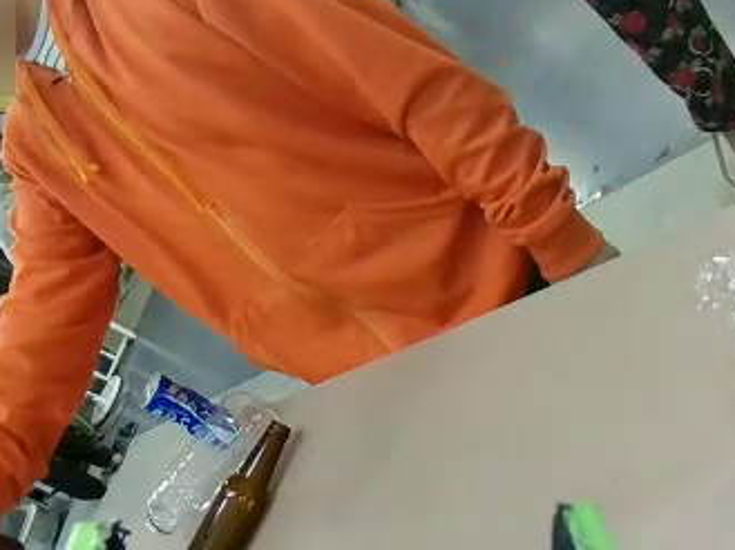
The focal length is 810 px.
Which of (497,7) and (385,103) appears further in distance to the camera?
(497,7)

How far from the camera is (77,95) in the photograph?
2.599ft

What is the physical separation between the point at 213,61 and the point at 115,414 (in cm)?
489.0

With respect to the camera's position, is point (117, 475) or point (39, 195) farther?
point (117, 475)

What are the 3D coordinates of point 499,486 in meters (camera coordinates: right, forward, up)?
(0.099, 0.580, -0.157)

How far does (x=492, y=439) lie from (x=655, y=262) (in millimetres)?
184

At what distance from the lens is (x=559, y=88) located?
2.551 m

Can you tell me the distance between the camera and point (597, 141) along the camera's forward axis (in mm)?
2245

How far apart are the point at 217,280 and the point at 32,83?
0.987ft

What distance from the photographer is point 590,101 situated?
237.3 cm

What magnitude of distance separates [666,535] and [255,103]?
1.742 ft

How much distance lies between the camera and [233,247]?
855 mm

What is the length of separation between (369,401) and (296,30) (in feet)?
1.198

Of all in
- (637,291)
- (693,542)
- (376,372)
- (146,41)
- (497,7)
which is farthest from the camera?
(497,7)

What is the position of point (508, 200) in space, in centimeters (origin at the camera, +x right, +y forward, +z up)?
(13.8, 77.7, 7.3)

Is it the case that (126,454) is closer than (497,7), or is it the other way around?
(497,7)

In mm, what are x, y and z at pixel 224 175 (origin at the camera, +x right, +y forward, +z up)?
(-144, 798, 101)

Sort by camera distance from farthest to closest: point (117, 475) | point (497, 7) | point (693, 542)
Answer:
1. point (117, 475)
2. point (497, 7)
3. point (693, 542)

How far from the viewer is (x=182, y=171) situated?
2.635ft

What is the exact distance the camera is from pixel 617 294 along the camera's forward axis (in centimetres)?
58.1

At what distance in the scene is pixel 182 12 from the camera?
71.3 cm

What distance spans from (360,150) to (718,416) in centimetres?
45.6

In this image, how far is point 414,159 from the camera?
0.810 meters
